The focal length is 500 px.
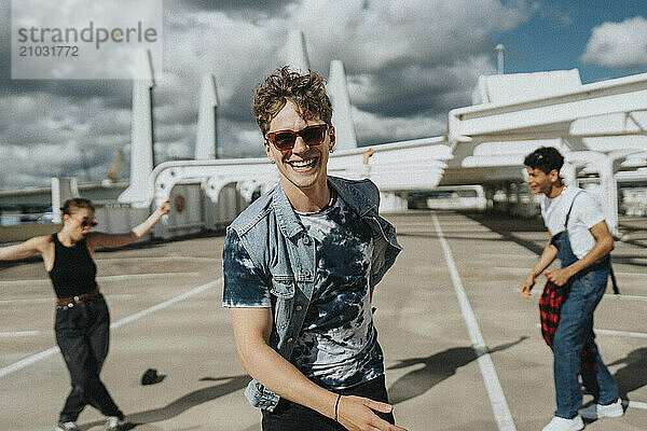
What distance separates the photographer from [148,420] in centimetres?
437

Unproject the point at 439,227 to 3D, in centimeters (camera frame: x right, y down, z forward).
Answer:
(662, 71, 2877)

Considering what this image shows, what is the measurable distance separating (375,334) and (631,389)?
4.05 meters

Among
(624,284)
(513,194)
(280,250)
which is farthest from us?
(513,194)

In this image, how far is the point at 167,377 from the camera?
5402 mm

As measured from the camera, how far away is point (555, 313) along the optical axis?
380 cm

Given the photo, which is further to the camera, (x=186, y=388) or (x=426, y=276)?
(x=426, y=276)

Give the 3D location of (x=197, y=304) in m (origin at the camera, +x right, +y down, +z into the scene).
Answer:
(-2.28, 1.62, 9.16)

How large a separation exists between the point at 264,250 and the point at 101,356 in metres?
3.06

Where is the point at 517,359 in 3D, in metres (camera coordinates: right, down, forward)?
(2.19, 1.63, 5.71)

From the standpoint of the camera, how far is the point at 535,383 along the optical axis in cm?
498

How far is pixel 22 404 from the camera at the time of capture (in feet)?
15.6

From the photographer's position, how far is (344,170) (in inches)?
882

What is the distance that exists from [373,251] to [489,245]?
57.8ft

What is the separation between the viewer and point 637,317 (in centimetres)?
743

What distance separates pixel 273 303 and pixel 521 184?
1556 inches

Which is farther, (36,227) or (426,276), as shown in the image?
(36,227)

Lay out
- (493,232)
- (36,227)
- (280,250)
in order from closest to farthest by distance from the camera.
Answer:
(280,250), (36,227), (493,232)

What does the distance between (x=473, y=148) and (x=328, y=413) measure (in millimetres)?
16329

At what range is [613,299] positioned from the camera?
8727 mm

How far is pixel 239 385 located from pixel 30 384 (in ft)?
7.30

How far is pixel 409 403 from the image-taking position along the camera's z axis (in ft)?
15.0

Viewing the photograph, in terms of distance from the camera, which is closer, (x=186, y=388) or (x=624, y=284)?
(x=186, y=388)
